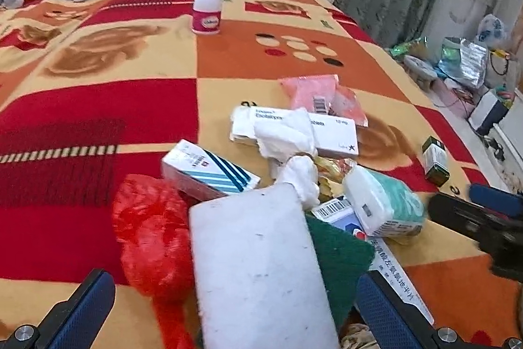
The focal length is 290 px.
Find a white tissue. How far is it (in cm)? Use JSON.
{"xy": [290, 136], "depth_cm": 21.3}
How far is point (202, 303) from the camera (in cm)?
12.0
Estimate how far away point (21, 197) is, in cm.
20.0
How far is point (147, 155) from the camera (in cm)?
24.6
